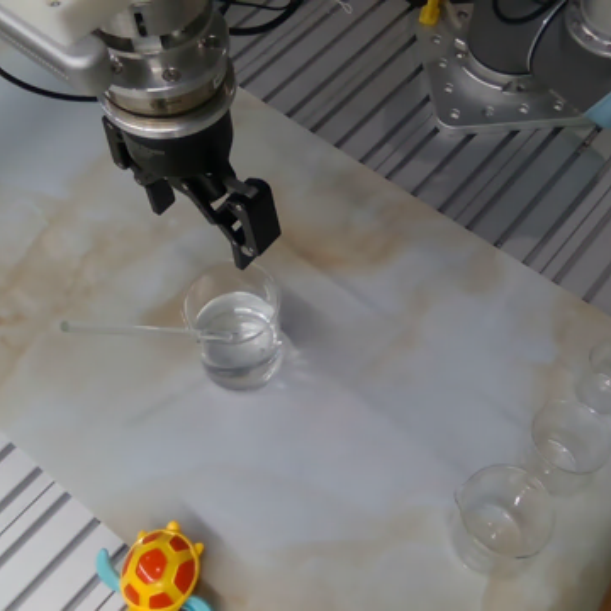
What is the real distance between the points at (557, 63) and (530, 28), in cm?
5.4
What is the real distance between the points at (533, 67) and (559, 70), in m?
0.041
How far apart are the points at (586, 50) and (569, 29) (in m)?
0.032
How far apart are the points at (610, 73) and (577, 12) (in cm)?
7.4
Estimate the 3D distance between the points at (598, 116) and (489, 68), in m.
0.171
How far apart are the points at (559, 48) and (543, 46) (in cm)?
2.0
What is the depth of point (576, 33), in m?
0.843
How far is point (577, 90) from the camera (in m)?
0.895
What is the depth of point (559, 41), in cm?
88.9
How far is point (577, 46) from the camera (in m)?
0.849
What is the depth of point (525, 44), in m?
0.922
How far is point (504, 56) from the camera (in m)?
0.971
